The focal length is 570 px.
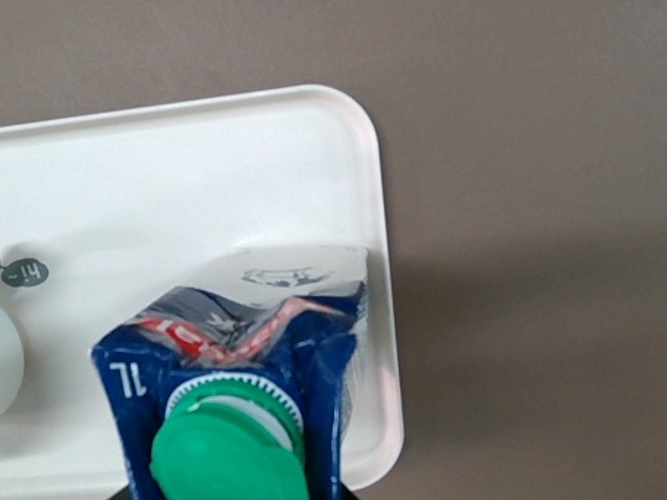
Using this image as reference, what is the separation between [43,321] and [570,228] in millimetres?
297

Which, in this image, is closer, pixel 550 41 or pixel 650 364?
pixel 550 41

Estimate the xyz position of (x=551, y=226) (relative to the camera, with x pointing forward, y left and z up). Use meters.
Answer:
(0.312, -0.115, 0.012)

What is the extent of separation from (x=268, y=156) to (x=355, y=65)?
0.212ft

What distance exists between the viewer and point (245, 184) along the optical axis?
301 mm

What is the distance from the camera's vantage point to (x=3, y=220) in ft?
0.99

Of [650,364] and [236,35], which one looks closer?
[236,35]

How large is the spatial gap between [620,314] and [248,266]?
7.98 inches

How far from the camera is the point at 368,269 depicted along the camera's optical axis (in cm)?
30.4

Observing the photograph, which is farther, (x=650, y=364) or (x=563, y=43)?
(x=650, y=364)

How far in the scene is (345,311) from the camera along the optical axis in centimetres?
11.6

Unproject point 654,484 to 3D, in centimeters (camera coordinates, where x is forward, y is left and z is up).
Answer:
(33.0, -18.2, -13.3)

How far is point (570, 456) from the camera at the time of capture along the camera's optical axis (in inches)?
12.90

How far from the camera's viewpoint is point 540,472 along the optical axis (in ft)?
1.08

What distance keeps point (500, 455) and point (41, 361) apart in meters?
0.27

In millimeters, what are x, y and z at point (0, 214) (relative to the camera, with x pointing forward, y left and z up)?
(303, 186, 20)

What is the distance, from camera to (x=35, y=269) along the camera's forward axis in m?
0.31

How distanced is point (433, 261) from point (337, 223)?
57mm

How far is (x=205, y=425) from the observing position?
0.10 meters

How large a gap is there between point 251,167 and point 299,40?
70mm

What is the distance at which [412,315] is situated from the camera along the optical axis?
31.6 cm
